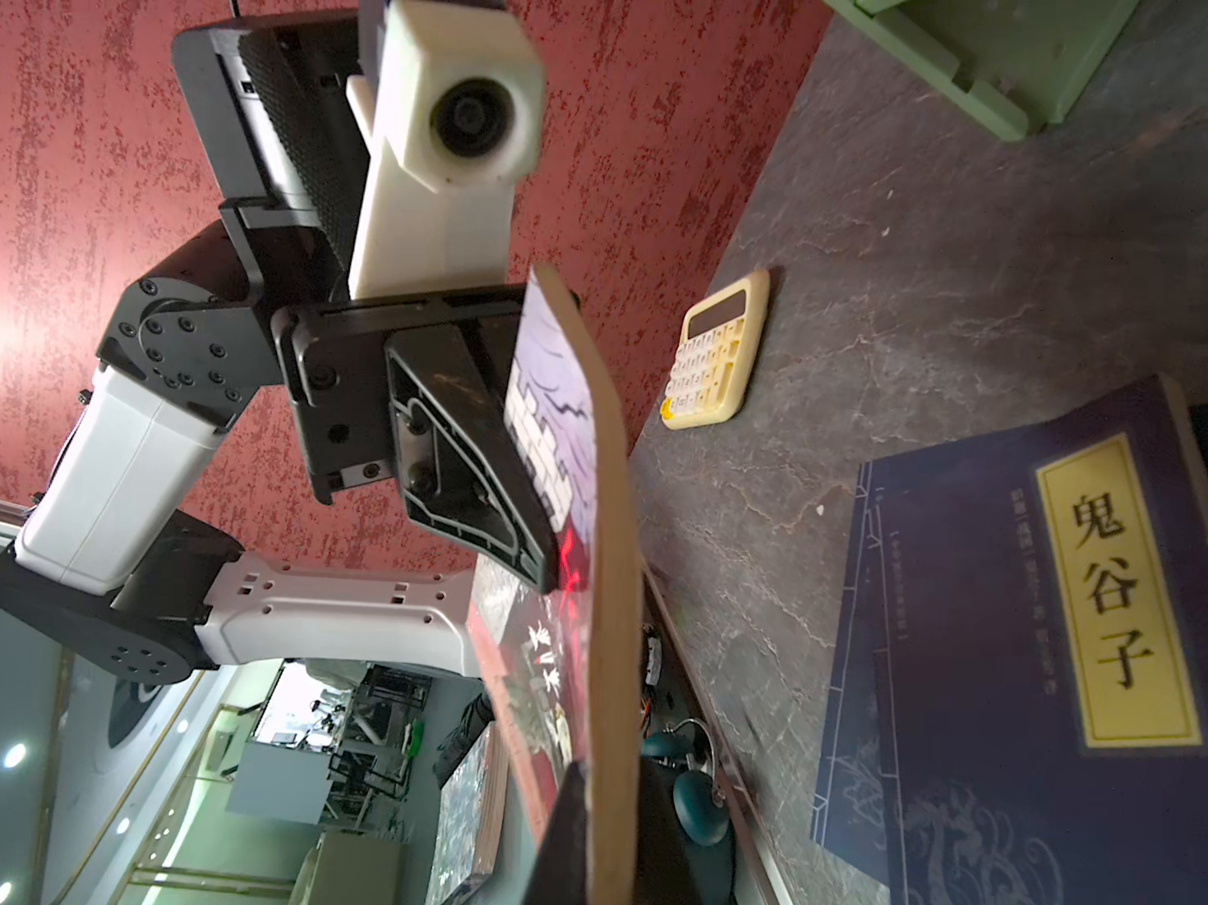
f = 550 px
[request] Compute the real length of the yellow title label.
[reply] 3.5 inches
